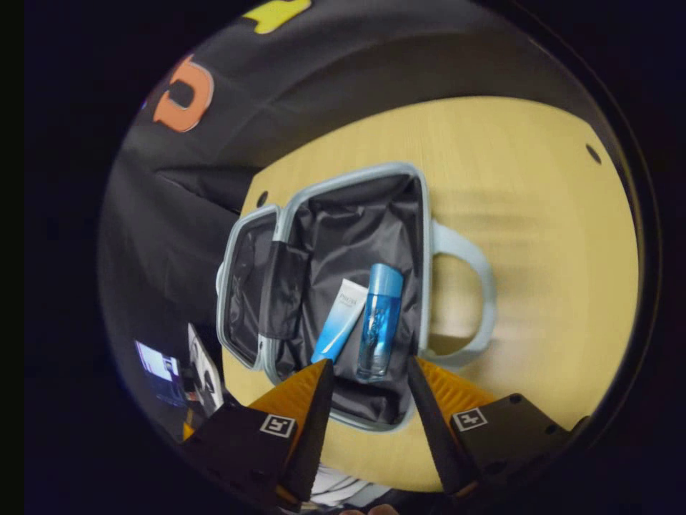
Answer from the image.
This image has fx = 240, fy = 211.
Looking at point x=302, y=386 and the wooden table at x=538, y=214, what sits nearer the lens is point x=302, y=386.
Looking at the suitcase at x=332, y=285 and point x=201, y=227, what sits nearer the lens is the suitcase at x=332, y=285.
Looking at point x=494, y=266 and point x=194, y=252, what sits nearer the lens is point x=494, y=266.
